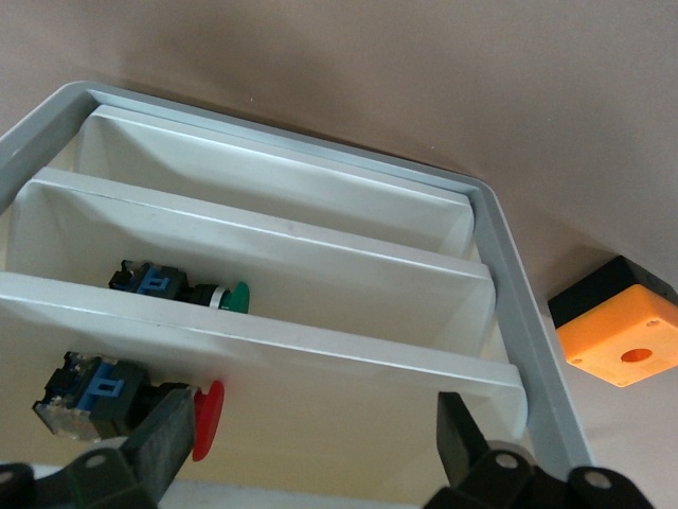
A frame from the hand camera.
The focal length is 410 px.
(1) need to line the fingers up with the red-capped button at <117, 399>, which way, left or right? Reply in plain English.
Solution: Horizontally, the red-capped button at <117, 399> is offset from the gripper to the left.
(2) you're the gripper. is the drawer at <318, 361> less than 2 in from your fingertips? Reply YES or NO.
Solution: YES
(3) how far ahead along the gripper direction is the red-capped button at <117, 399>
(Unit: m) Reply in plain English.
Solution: The axial distance from the jaws to the red-capped button at <117, 399> is 0.027 m.
